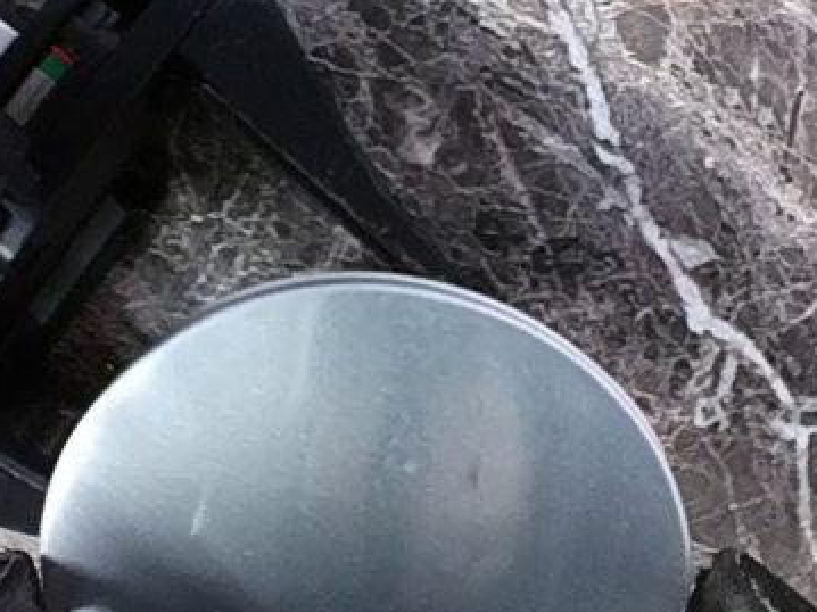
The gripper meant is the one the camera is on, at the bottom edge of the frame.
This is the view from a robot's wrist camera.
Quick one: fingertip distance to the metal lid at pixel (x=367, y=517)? 0.015 m.
